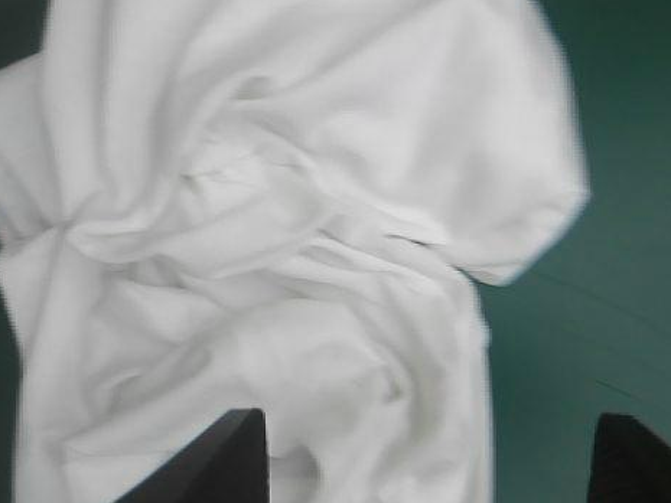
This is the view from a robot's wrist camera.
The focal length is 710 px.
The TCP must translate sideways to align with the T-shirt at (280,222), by 0.049 metres to the left.
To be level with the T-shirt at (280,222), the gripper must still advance 0.128 metres.
